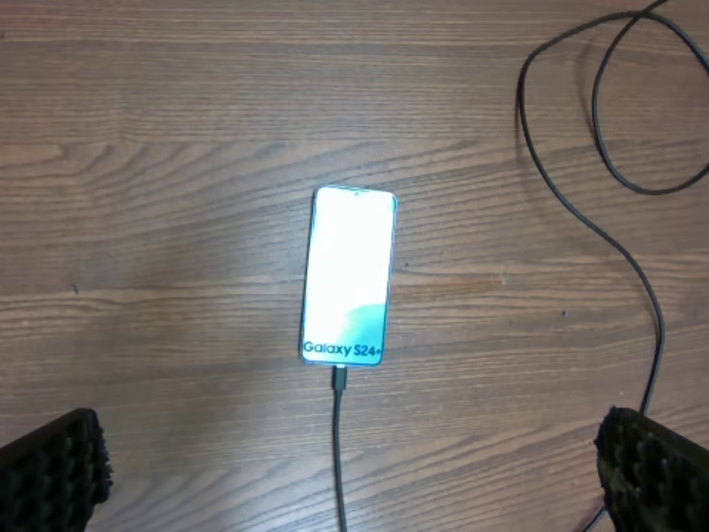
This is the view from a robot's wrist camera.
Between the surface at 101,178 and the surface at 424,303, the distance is 30.7 cm.
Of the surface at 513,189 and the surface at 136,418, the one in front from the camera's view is the surface at 136,418.
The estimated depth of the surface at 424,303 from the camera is 45.6 cm.
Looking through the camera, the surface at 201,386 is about 40.9 cm away.
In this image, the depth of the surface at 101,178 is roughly 39.7 cm.
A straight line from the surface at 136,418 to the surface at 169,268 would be 13.0 cm long.
